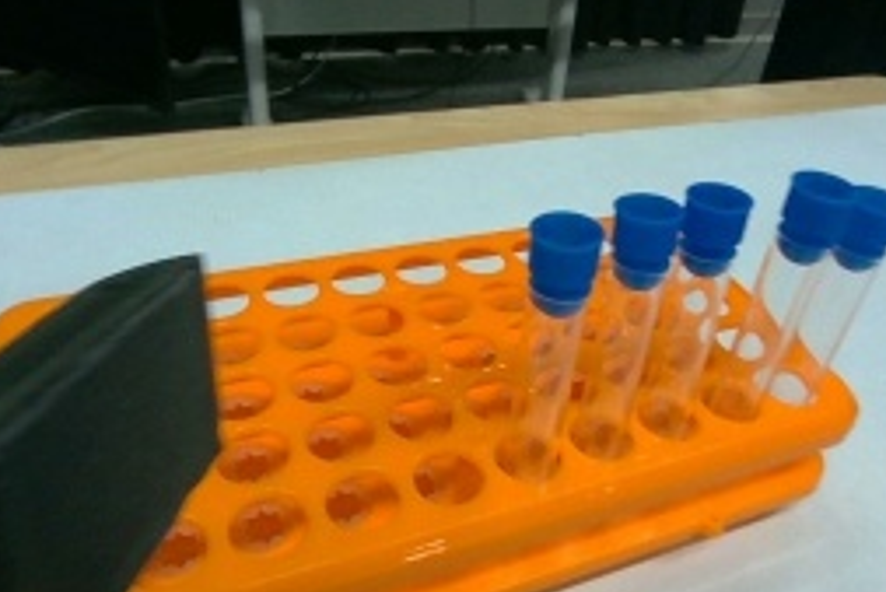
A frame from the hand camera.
The horizontal direction the orange rack at [358, 534] must move in the image to reach the blue stopper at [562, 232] is right.
Horizontal move in the image needed to bring the blue-capped tube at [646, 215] to the orange rack at [358, 534]: left.
The vertical direction in the picture that takes the blue-capped tube to the orange rack at [358, 534] is down.
In image terms, the vertical direction the orange rack at [358, 534] must move to reach the blue stopper is up.
